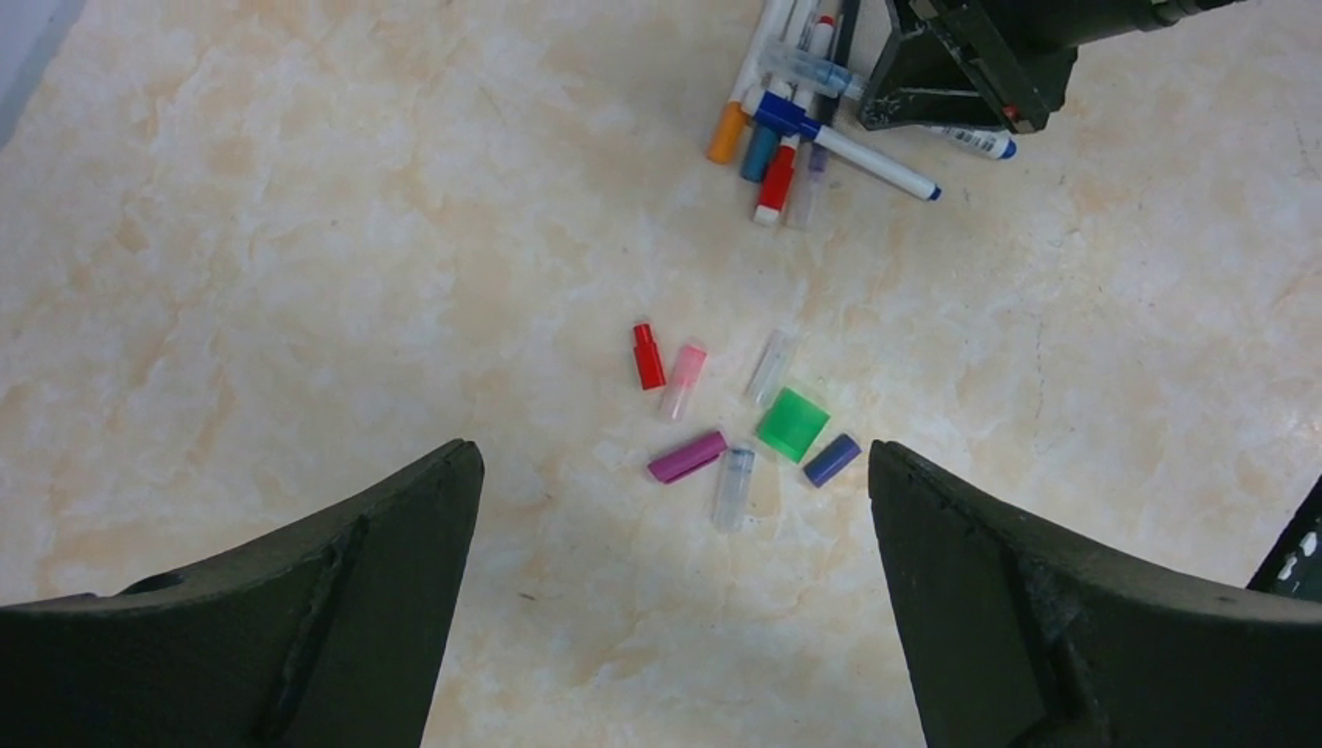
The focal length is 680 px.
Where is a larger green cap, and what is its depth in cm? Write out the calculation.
Position in the image: (795, 419)
Edges: (777, 449), (807, 400)
Size in pixels = √((807 - 777)² + (449 - 400)²) = 57 px
Actual size ≈ 2.9 cm
Depth = focal length × actual size / size in pixels = 680 × 2.9 / 57 = 34.6 cm
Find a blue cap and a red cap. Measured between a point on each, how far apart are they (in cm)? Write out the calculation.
Blue cap: pixel (842, 451), depth ≈ 34.6 cm
Red cap: pixel (644, 346), depth ≈ 34.7 cm
Gap across the image ≈ 11.5 cm
Depth gap = 34.7 - 34.6 = 0.1 cm
Distance = √(gap across the image² + depth gap²) = √(11.5² + 0.1²) = 11.5 cm
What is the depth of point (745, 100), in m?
0.334
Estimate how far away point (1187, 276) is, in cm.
34.5
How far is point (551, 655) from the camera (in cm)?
36.3
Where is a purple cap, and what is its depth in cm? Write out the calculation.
Position in the image: (677, 463)
Edges: (654, 476), (724, 441)
Size in pixels = √((724 - 654)² + (476 - 441)²) = 78 px
Actual size ≈ 4.0 cm
Depth = focal length × actual size / size in pixels = 680 × 4.0 / 78 = 34.9 cm
